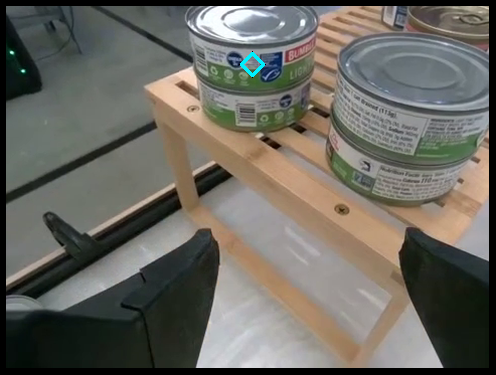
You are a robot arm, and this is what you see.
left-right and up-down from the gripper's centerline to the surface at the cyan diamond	Left by 26 mm, up by 60 mm.
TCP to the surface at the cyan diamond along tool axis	108 mm.
